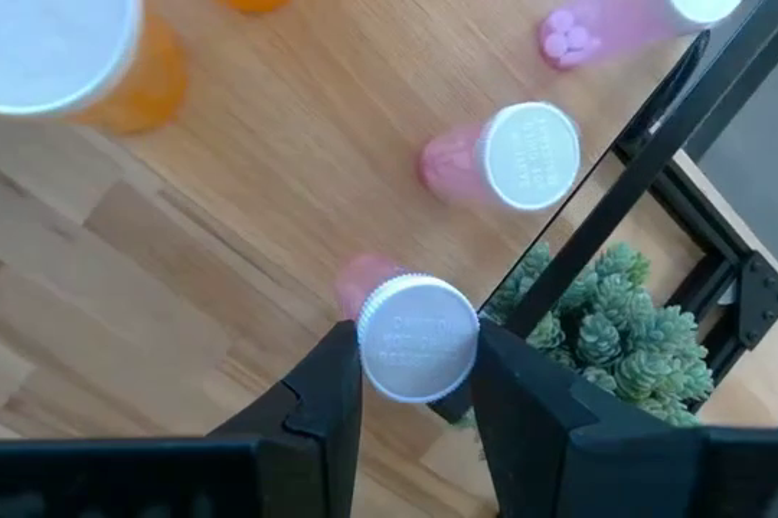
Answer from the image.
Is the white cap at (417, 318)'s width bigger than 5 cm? no
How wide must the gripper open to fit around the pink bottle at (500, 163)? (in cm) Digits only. 2.4
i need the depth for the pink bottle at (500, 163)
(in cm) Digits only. 11.5
